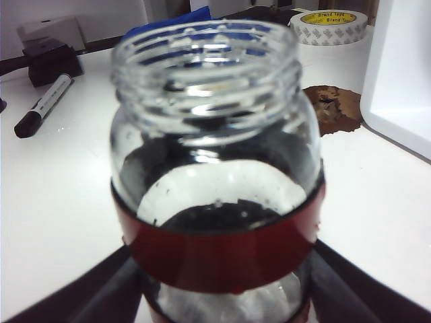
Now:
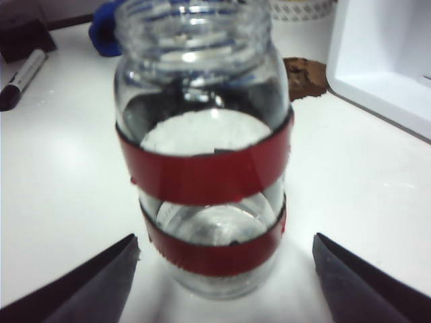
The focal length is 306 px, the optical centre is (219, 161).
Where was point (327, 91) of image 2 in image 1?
[361, 126]
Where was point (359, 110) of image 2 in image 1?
[399, 149]
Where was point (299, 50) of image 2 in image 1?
[329, 77]
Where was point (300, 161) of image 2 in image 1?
[329, 210]
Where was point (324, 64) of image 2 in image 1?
[358, 95]
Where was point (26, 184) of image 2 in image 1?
[33, 221]
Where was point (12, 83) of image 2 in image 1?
[34, 109]
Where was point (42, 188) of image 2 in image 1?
[47, 227]
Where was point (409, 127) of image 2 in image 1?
out of view
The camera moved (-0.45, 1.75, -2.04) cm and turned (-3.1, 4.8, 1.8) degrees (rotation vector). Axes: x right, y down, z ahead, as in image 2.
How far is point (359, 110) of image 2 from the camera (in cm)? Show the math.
In image 1: (399, 149)
Lens distortion: small
With the camera's turn undone = (399, 149) rotated by (3.1, -4.8, -1.8) degrees = (366, 128)
Shift in y = 128 - 110 = 18 px
Pixels from centre = 128 - 161 = -33 px
Depth = (focal length × move down - pixels from centre × move ahead) / shift = (306 × 1.75 - (-33) × (-2.04)) / 18 = (535.5 - 67.32) / 18 = 468.18 / 18 = 26.0 cm
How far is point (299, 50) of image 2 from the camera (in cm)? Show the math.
In image 1: (329, 77)
Lens distortion: small
With the camera's turn undone = (329, 77) rotated by (3.1, -4.8, -1.8) degrees = (299, 58)
Shift in y = 58 - 50 = 8 px, too small to triangulate
Estimated depth ≈ 36.7 cm
